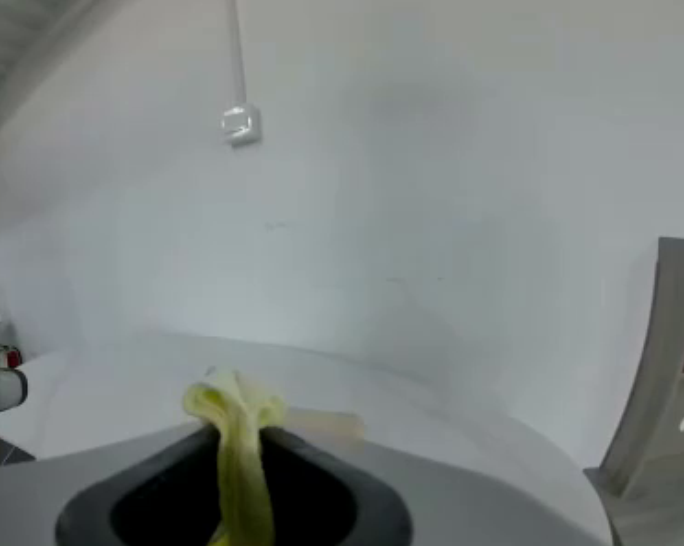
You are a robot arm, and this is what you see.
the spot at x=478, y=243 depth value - 60.2 centimetres.
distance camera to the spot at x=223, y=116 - 64.2 centimetres.
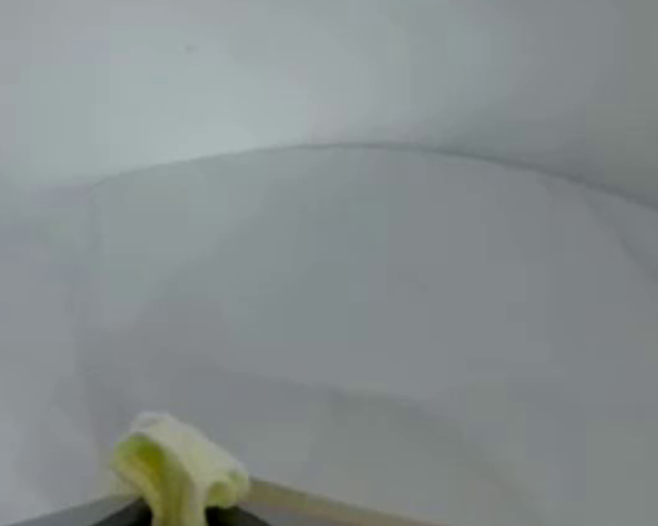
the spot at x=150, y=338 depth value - 22.7 centimetres.
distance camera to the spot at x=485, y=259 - 22.8 centimetres.
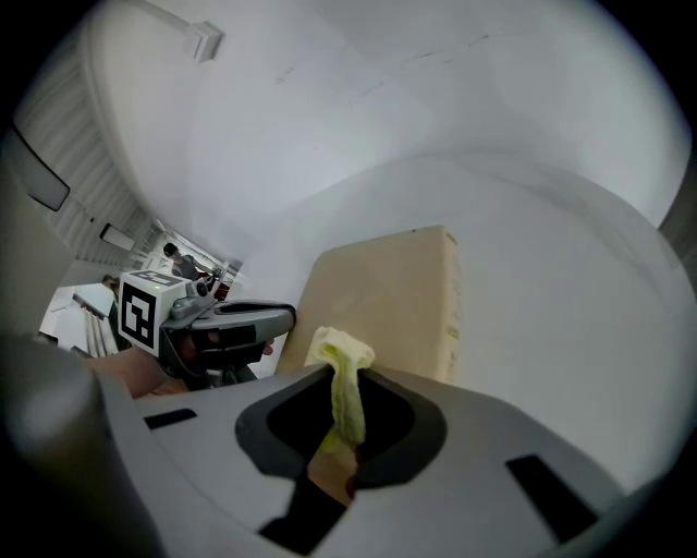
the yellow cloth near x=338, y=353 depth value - 9.3 centimetres.
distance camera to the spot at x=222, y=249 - 169.5 centimetres.
